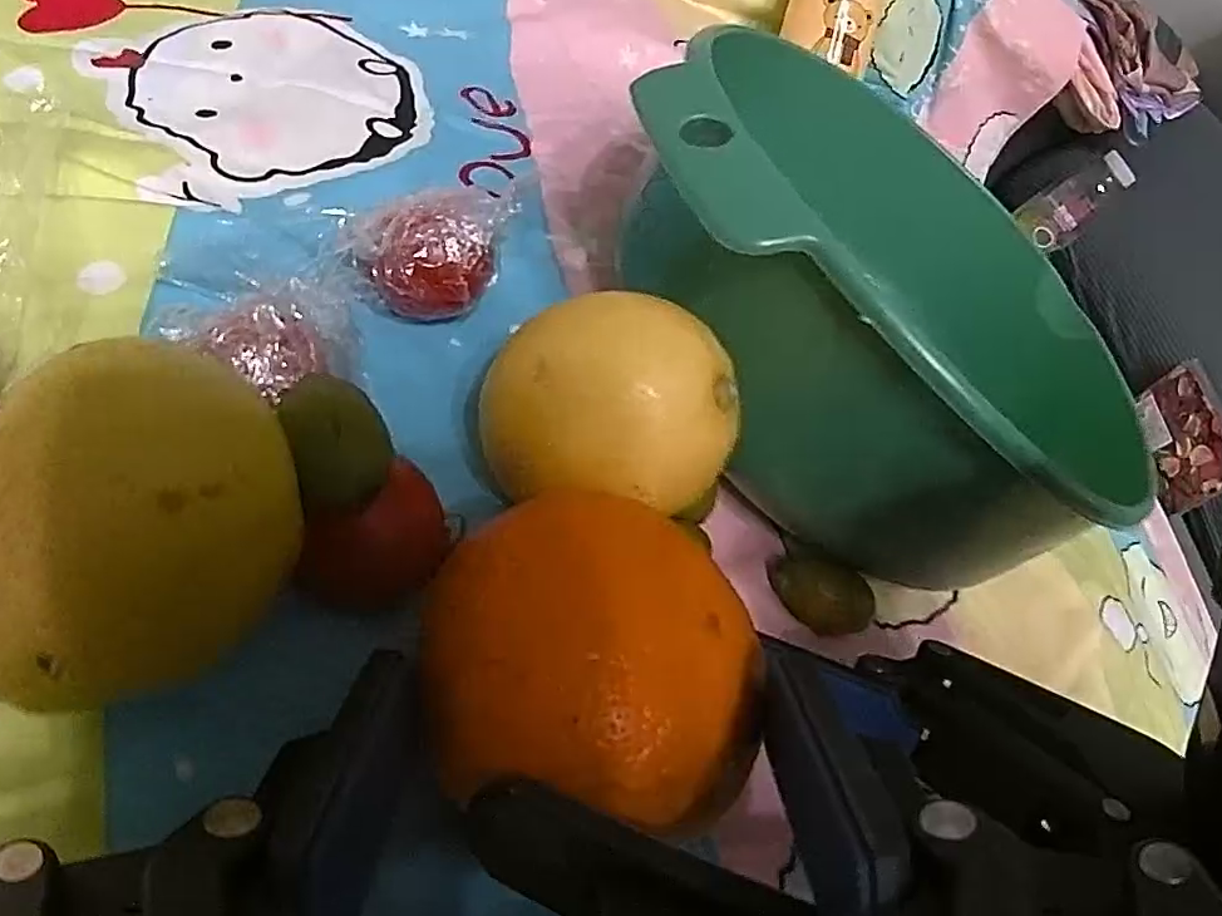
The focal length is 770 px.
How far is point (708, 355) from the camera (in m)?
0.157
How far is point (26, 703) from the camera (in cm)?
8.7
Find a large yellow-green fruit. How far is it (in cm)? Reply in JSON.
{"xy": [128, 512], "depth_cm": 8.3}
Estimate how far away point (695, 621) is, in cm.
11.8
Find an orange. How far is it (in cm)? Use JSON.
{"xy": [595, 660], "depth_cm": 10.7}
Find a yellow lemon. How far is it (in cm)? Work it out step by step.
Pixel: (609, 394)
Endpoints: (481, 387), (739, 411)
Size in pixels = √((739 - 481)² + (411 - 387)²) = 259 px
Actual size ≈ 5.4 cm
Distance = focal length · actual size / size in pixels = 770 · 5.4 / 259 = 16.1 cm
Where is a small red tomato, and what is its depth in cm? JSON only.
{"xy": [364, 557], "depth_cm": 13.2}
